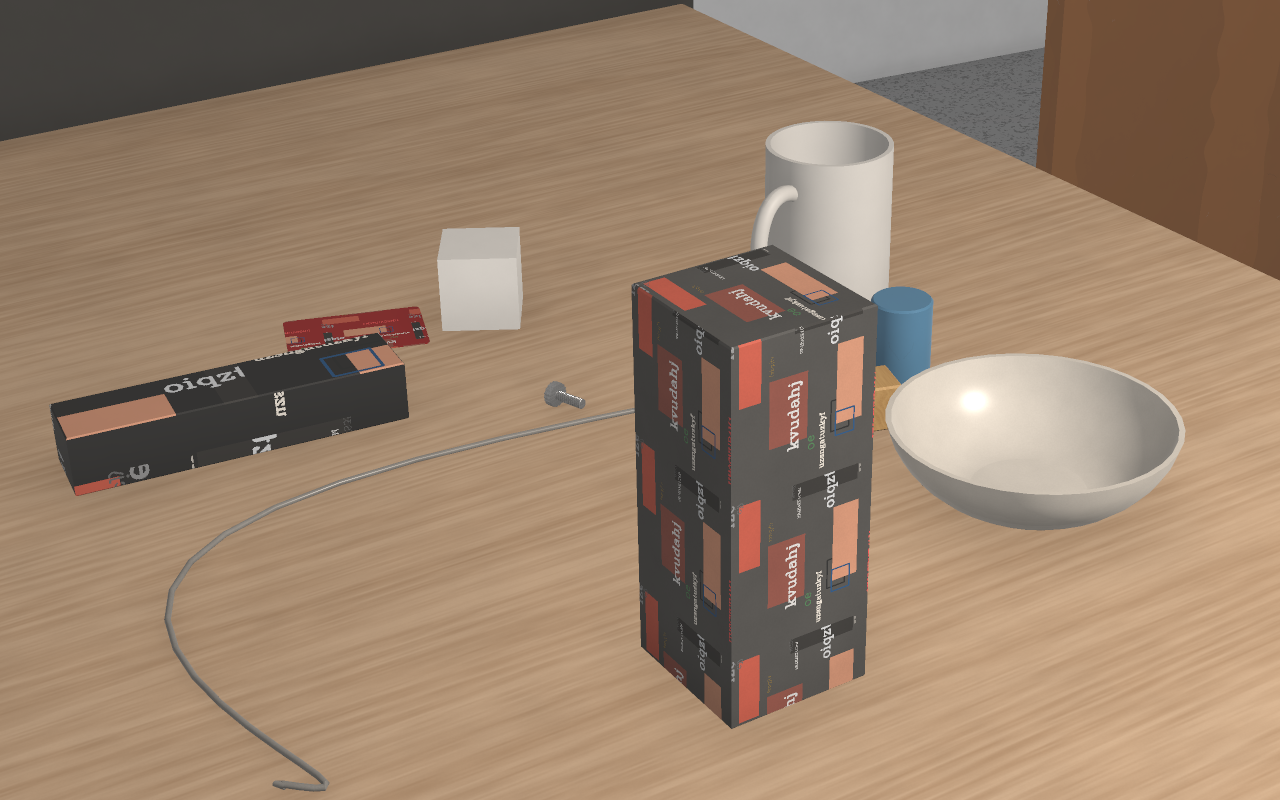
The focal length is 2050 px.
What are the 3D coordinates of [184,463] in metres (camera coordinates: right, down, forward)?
(-0.249, 0.035, 1.118)

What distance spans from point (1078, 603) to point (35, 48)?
37.90 inches

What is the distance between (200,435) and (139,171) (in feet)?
1.526

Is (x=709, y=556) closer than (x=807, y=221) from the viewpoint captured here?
Yes

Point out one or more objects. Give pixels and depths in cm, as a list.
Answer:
- cylinder (904,330): 116.4 cm
- box (753,478): 85.1 cm

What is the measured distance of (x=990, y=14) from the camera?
4292mm

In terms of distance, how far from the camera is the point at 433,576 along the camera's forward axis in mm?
1021

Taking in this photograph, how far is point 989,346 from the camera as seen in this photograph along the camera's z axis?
1.233m

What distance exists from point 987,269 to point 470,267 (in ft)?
1.115

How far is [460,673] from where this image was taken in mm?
948

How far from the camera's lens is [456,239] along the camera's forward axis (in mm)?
1273

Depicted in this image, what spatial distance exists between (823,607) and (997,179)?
640mm

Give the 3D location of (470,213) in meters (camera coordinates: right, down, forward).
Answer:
(-0.119, -0.131, 1.434)

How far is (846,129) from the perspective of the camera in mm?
1279

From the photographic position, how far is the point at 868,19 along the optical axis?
4166mm

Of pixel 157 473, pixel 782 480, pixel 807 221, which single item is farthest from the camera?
pixel 807 221

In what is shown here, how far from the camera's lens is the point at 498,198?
1.457 m

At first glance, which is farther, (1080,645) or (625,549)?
(625,549)
